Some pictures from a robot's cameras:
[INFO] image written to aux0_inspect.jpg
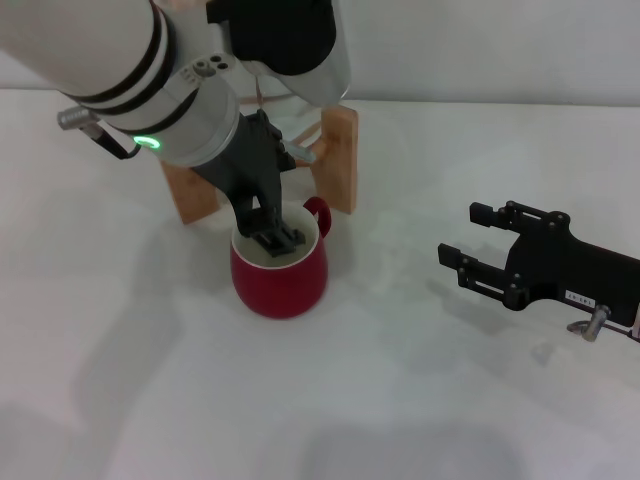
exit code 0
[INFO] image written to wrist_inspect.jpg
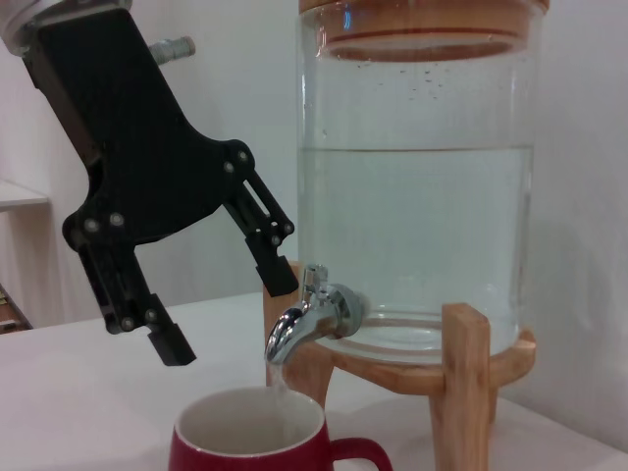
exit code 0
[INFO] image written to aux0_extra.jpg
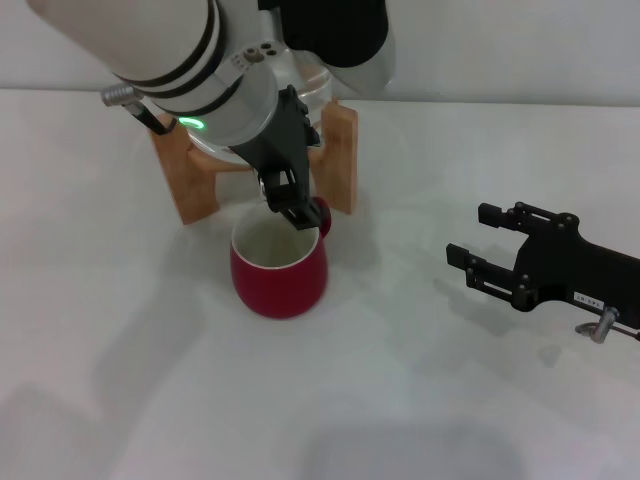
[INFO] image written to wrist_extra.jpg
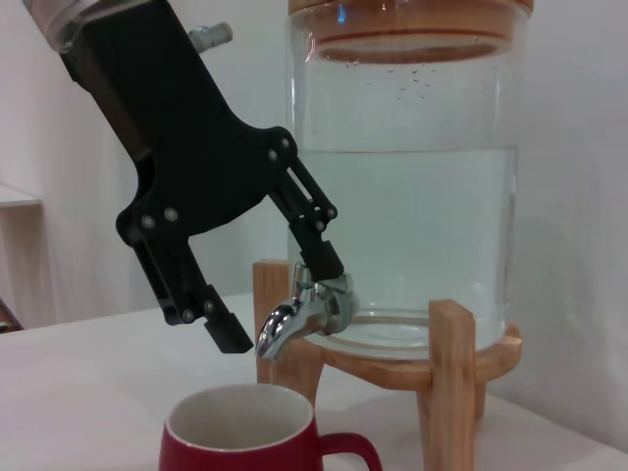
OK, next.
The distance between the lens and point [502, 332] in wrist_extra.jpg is 398 millimetres.
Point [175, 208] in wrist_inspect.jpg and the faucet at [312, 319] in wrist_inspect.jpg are 126 millimetres apart.
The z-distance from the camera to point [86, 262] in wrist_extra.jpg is 1563 millimetres.
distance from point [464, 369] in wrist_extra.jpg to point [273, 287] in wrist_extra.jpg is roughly 176 millimetres
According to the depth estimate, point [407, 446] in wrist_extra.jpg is 496 millimetres from the camera.
